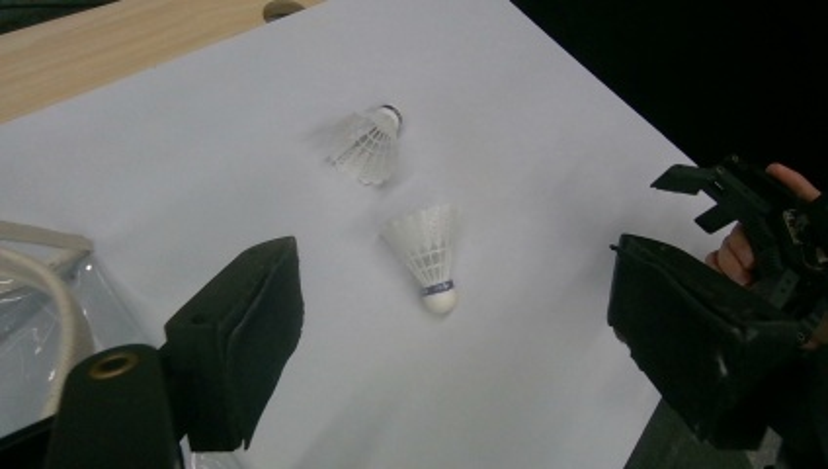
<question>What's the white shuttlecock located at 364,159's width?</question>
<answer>~0.052 metres.</answer>
